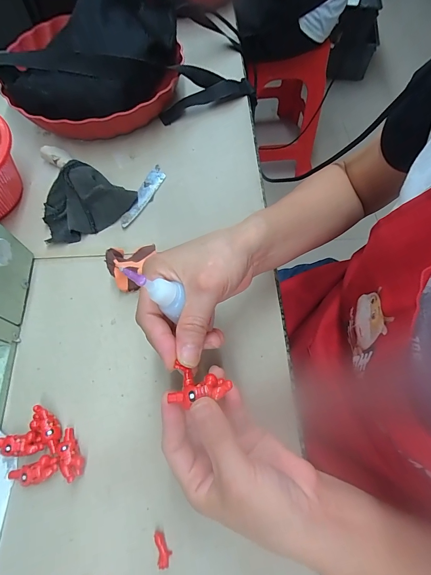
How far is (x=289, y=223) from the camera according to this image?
10.96 inches

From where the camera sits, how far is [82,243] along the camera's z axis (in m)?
0.36

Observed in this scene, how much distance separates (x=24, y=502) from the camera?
0.26 metres

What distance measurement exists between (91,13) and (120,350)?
40.6 cm

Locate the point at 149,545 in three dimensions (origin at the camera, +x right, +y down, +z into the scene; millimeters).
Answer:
(-53, 204, 245)

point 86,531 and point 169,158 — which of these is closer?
point 86,531

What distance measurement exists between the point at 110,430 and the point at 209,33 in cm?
59.5

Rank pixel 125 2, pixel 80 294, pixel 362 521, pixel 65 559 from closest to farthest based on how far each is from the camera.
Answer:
pixel 362 521 < pixel 65 559 < pixel 80 294 < pixel 125 2

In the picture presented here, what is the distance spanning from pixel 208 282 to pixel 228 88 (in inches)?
15.22

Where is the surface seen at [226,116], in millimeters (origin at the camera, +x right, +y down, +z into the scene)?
(16, -249, 453)

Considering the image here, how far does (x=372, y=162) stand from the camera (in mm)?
306

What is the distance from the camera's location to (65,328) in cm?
32.0

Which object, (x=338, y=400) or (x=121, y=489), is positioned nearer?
(x=121, y=489)

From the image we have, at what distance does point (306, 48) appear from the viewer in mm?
899

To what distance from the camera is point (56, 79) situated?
0.37m

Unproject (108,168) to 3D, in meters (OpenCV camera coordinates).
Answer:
(-0.139, -0.155, 0.404)

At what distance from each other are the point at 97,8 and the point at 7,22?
22.0 centimetres

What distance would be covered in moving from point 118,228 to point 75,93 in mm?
186

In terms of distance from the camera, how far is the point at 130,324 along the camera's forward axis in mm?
322

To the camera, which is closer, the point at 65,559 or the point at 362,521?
the point at 362,521

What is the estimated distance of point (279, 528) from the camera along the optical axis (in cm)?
18.2

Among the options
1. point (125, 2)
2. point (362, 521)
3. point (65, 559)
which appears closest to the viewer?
point (362, 521)

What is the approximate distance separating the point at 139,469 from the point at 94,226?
0.858 feet
